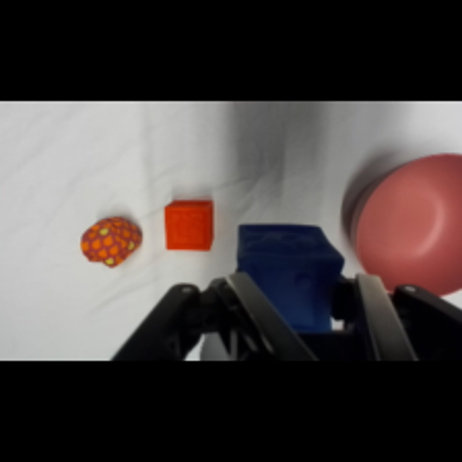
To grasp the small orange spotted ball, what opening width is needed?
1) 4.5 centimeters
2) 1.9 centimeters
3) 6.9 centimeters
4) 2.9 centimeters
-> 3
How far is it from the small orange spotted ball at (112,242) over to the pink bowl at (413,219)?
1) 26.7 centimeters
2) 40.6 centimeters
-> 2
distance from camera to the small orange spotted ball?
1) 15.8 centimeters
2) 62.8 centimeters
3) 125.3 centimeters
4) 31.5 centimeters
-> 4
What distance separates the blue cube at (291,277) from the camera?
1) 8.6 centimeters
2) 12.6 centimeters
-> 2
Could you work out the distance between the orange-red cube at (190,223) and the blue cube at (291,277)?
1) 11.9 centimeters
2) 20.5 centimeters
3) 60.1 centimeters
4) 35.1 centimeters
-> 2
